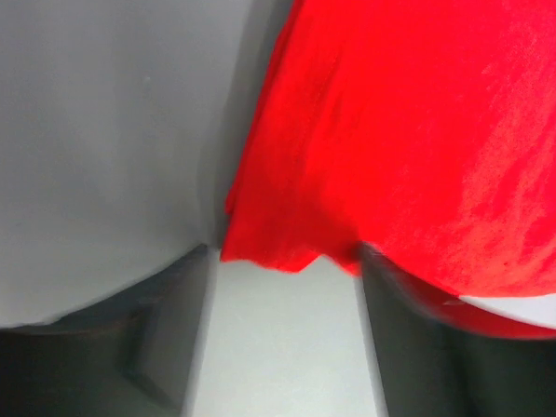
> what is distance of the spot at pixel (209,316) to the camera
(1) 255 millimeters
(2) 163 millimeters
2
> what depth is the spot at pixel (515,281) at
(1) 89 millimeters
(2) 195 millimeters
2
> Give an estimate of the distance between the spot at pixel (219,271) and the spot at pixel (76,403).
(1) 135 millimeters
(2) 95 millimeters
2
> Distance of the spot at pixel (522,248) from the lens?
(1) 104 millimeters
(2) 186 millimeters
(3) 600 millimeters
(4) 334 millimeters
2
